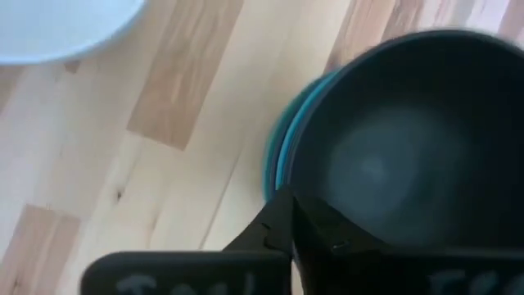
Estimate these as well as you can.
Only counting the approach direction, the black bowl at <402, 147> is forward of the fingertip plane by 0.060 m.
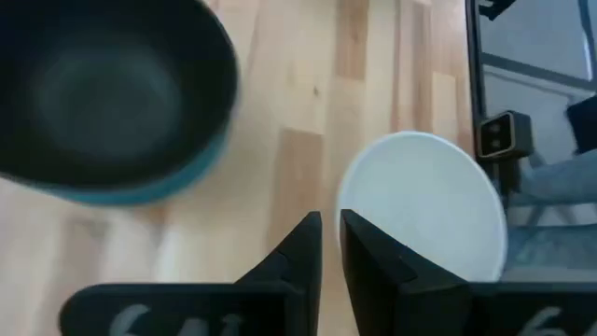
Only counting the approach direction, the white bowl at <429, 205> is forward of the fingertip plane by 0.177 m.
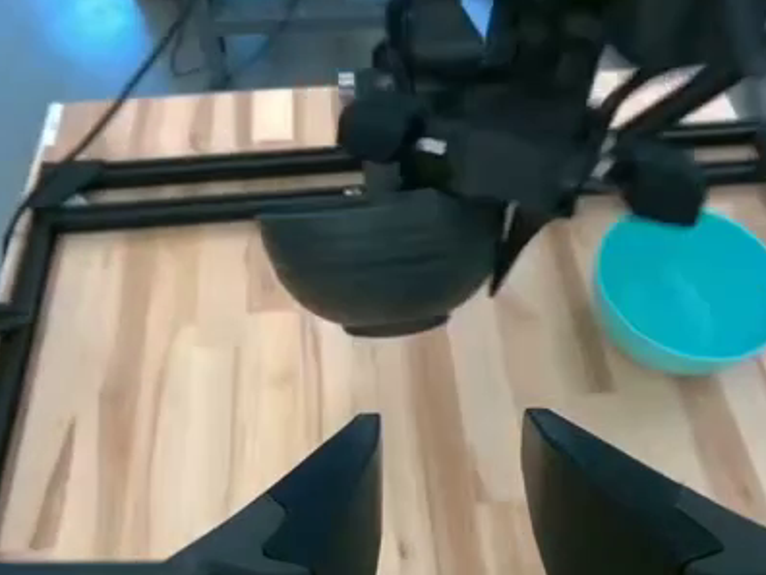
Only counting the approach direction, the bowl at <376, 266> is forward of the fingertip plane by 0.186 m.
